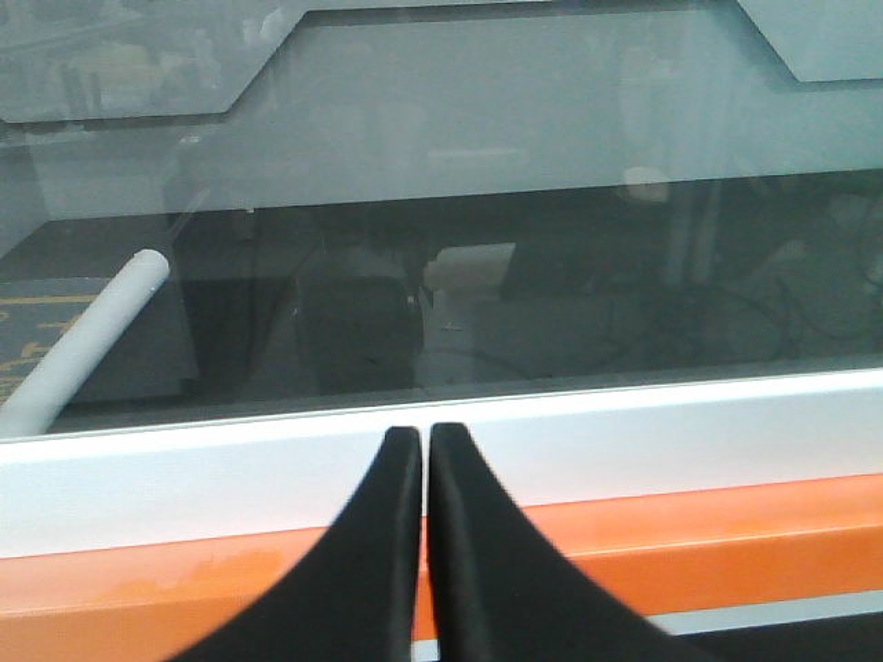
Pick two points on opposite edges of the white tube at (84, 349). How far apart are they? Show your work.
True size ≈ 3.4 cm
Endpoints: (64, 332), (99, 362)
Size in the image = √((99 − 64)² + (362 − 332)²) = 46 px
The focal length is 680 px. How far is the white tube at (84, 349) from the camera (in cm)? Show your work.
Depth = focal length × true size / size in the image = 680 × 3.4 / 46 = 50.3 cm
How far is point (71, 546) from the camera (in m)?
0.203
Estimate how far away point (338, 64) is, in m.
0.850
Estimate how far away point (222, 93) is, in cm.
83.6
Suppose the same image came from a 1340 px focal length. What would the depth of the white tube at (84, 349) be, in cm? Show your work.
Depth = focal length × true size / size in the image = 1340 × 3.4 / 46 = 99.0 cm
